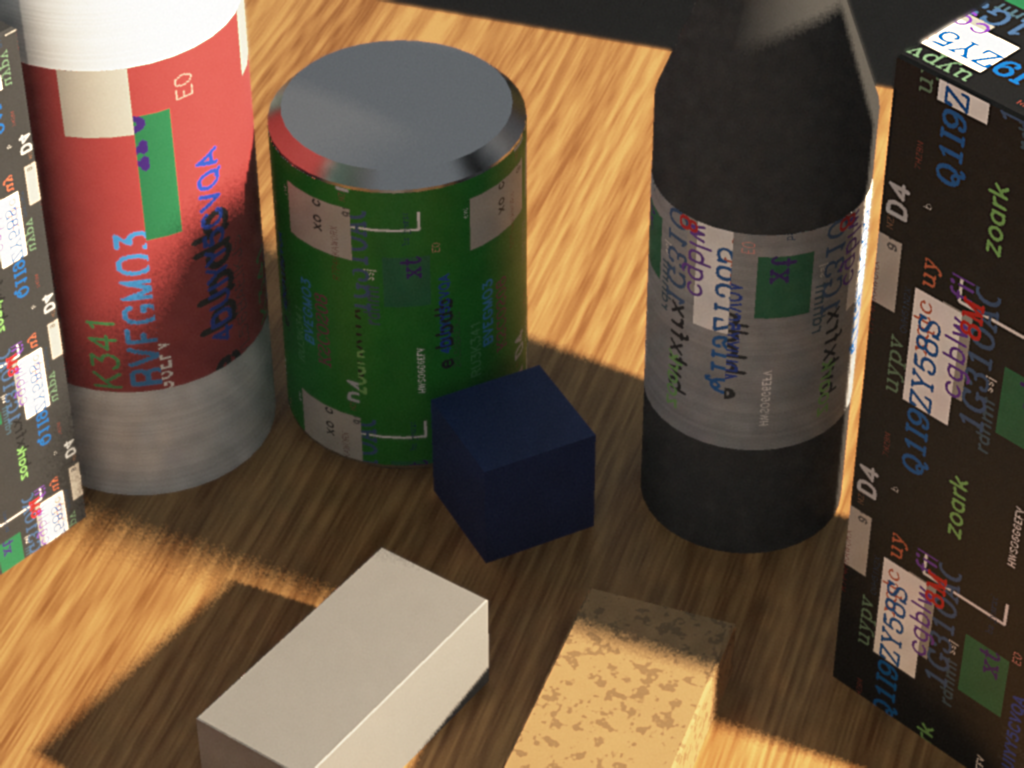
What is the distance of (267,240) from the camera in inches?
35.38

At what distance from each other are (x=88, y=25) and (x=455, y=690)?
202 mm

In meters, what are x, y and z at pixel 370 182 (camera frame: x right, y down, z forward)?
(-0.039, -0.055, 0.740)

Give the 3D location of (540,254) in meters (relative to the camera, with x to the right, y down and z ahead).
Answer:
(0.009, -0.043, 0.892)

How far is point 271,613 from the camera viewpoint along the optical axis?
763mm

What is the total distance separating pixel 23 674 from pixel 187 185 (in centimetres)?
14.3

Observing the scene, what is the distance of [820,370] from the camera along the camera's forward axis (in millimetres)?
744

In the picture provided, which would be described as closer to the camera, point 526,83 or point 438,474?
point 438,474

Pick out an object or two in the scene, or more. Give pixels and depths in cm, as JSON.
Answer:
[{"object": "can", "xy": [397, 240], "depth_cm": 75.0}]

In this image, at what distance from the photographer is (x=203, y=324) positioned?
2.525 ft

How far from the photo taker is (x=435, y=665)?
710 mm

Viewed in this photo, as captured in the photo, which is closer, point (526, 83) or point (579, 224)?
point (579, 224)

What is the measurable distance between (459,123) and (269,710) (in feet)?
0.580

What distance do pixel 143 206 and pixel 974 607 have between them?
9.76 inches

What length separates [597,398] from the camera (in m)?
0.835

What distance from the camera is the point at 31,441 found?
0.759 meters

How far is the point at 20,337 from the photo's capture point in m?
0.737
